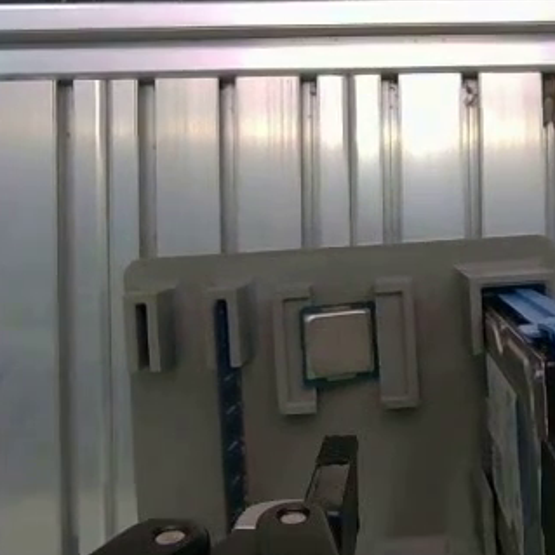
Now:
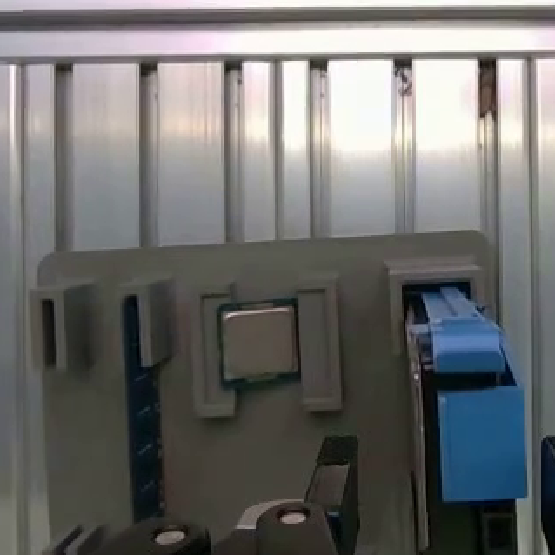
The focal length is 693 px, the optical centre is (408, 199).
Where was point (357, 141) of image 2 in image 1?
[427, 151]
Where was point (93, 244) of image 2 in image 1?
[176, 251]
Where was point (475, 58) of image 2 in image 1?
[538, 71]
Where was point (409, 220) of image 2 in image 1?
[477, 225]
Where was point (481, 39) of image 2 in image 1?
[543, 52]
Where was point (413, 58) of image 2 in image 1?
[479, 71]
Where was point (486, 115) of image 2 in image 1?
[548, 125]
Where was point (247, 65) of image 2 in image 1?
[322, 79]
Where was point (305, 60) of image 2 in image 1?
[376, 73]
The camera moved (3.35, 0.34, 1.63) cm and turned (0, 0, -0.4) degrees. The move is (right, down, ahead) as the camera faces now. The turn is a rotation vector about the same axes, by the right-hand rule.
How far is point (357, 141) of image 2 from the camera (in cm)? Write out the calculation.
In image 1: (427, 151)
Lens distortion: small
Corrected for the turn = (427, 151) rotated by (0, 0, 0.4) degrees = (427, 151)
Parallax in x = 427 − 357 = 70 px
Pixels from centre = 427 − 408 = 19 px
Depth = (focal length × move right − pixels from centre × move ahead) / parallax = (693 × 3.35 − 19 × 1.63) / 70 = (2321.55 − 30.97) / 70 = 2290.58 / 70 = 32.7 cm
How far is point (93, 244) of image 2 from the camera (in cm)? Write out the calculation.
In image 1: (176, 251)
Lens distortion: small
Corrected for the turn = (176, 251) rotated by (0, 0, 0.4) degrees = (176, 249)
Parallax in x = 176 − 93 = 83 px
Pixels from centre = 176 − 408 = -232 px
Depth = (focal length × move right − pixels from centre × move ahead) / parallax = (693 × 3.35 − (-232) × 1.63) / 83 = (2321.55 − (-378.16)) / 83 = 2699.71 / 83 = 32.5 cm
